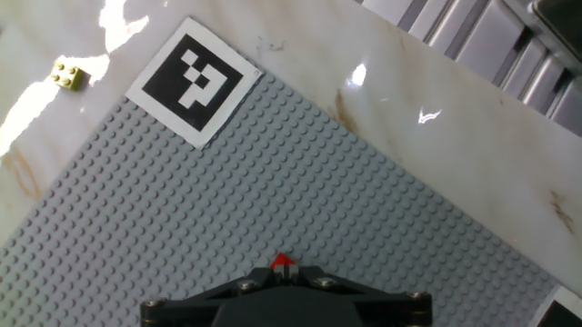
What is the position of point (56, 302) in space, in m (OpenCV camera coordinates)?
(-0.156, 0.094, 0.271)

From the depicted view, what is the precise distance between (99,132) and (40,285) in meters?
0.108

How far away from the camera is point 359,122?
0.290m

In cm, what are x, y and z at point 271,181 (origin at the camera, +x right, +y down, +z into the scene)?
(-1.5, 1.5, 28.3)

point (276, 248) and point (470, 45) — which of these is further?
point (470, 45)

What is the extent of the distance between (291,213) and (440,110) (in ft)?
0.423

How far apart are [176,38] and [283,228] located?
152 mm

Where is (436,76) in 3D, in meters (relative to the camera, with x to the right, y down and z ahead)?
(0.103, -0.060, 0.296)

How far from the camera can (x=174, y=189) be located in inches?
11.04

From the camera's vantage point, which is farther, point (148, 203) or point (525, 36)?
point (525, 36)

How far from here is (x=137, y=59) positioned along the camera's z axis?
0.289 metres

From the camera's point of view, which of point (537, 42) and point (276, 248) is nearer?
point (276, 248)

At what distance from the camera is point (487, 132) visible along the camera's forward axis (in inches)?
11.52

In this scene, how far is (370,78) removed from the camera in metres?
0.293

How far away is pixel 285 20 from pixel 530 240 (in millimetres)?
230

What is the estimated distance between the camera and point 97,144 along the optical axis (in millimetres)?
282

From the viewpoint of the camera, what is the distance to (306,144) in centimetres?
28.5

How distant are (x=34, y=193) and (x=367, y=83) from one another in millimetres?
241

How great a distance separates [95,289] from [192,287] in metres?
0.063

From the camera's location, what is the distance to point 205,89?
0.287 m

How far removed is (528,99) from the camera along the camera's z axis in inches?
11.74
